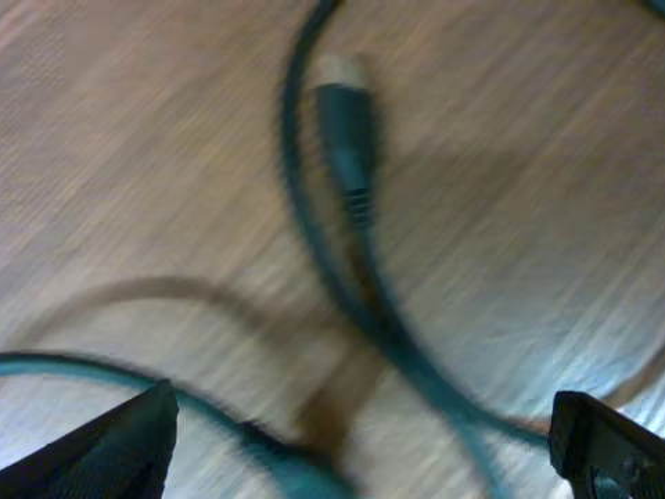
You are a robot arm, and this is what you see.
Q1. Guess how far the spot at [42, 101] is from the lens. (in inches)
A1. Roughly 5.7 inches.

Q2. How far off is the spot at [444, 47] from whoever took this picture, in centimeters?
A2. It's 15.1 centimeters away.

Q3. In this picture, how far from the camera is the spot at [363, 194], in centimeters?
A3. Close to 13.4 centimeters.

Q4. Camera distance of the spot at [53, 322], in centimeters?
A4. 13.8 centimeters or so.

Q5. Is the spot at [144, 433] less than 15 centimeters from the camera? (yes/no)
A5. yes

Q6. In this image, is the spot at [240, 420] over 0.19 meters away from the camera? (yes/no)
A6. no

